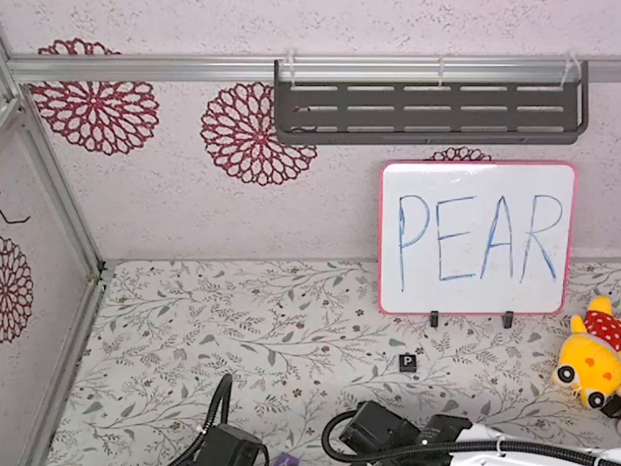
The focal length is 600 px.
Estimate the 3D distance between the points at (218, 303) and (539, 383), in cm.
61.7
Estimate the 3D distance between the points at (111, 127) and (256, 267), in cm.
36.9
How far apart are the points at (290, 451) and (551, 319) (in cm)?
55.6
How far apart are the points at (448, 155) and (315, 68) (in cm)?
30.3
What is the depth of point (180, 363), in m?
1.08
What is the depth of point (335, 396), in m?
1.04
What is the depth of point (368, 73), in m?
0.95
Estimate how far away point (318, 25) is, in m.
0.92
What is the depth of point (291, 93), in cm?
95.1
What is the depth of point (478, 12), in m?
0.90
